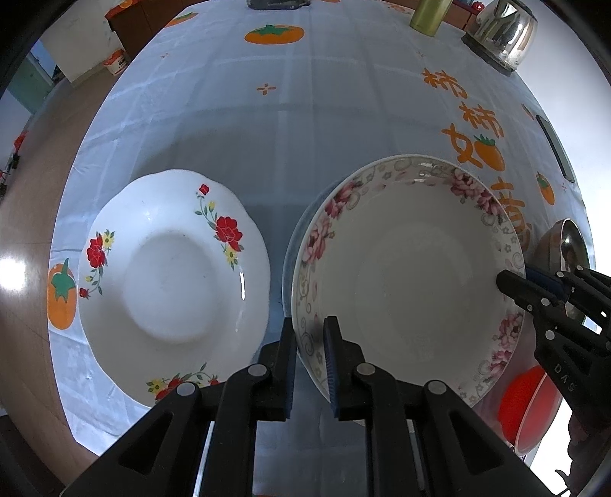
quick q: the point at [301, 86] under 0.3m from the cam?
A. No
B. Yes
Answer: B.
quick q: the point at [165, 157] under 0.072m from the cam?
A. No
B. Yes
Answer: A.
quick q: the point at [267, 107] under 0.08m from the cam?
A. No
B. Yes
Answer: A.
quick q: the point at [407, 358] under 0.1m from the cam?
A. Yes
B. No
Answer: B.
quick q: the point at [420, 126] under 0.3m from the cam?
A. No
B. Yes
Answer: B.
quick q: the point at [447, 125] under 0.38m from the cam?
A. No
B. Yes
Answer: B.
